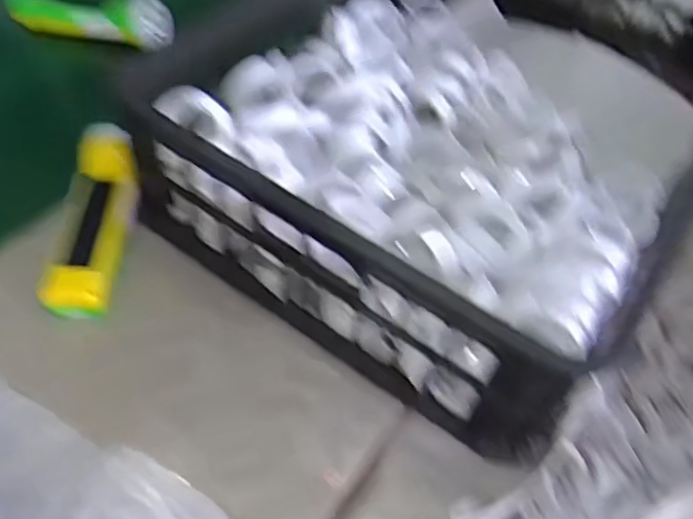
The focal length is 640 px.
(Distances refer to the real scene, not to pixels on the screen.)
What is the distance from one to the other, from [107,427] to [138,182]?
0.20 m

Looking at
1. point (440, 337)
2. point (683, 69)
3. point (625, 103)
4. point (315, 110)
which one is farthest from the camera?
point (683, 69)

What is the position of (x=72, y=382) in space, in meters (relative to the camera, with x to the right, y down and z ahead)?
(-0.189, 0.084, 0.437)

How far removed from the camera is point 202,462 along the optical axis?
0.42 m

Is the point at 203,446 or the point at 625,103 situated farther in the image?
the point at 625,103

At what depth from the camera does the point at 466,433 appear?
0.44 m

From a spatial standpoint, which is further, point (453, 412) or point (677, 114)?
point (677, 114)

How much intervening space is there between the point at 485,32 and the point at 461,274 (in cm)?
45.8

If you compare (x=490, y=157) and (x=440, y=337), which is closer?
(x=440, y=337)

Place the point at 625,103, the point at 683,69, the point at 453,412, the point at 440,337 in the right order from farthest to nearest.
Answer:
the point at 683,69 > the point at 625,103 > the point at 453,412 > the point at 440,337

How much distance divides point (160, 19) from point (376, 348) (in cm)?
47.7

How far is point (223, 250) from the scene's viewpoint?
0.50 m

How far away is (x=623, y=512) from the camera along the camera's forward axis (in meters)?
0.45

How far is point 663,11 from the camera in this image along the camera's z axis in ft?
2.35

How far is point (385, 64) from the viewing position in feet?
2.03

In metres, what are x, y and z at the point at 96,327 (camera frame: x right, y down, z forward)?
(-0.183, 0.050, 0.464)

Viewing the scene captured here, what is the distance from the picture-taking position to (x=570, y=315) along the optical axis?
1.412 ft

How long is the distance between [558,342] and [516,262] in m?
0.07

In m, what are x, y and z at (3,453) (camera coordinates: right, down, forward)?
(-0.218, 0.123, 0.404)

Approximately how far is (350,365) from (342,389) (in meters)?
0.02

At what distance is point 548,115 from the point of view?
62.7 cm

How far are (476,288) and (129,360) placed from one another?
0.805 feet

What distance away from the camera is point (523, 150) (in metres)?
0.57
